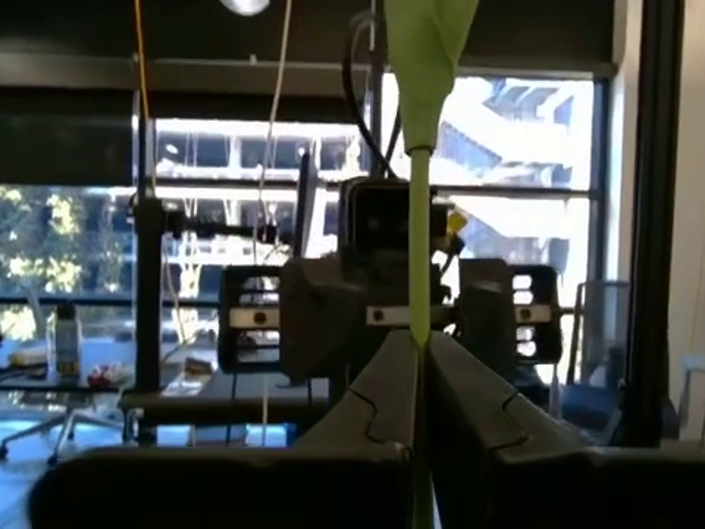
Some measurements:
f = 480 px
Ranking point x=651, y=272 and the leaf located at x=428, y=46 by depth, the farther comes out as point x=651, y=272.
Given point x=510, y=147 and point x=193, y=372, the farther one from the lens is point x=510, y=147.
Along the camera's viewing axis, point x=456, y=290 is 0.25 m out.
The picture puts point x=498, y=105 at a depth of 3.27 m.
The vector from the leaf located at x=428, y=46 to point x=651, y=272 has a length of 0.54 m.
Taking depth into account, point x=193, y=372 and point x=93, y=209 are 2.71 m apart.
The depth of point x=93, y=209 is 3.33 m.
